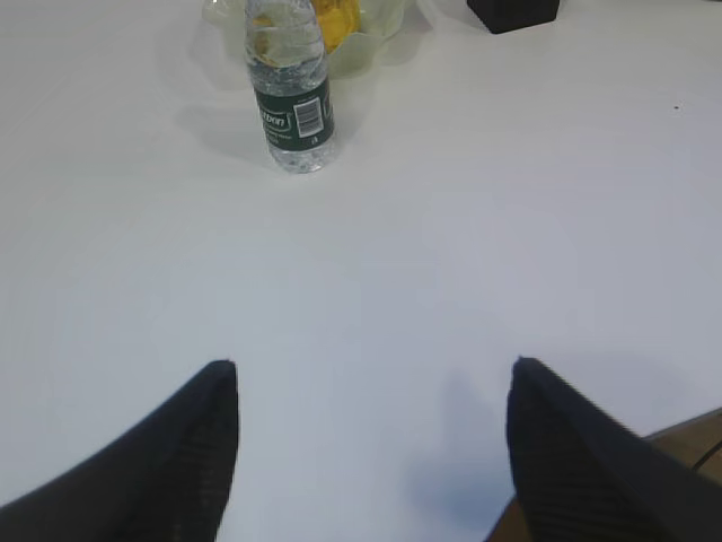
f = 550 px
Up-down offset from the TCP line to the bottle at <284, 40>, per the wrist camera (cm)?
up: 7 cm

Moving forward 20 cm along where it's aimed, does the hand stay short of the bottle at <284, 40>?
yes

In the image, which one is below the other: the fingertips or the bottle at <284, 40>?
the fingertips

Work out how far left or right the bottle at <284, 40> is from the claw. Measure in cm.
left: 6 cm

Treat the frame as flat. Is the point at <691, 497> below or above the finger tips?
below

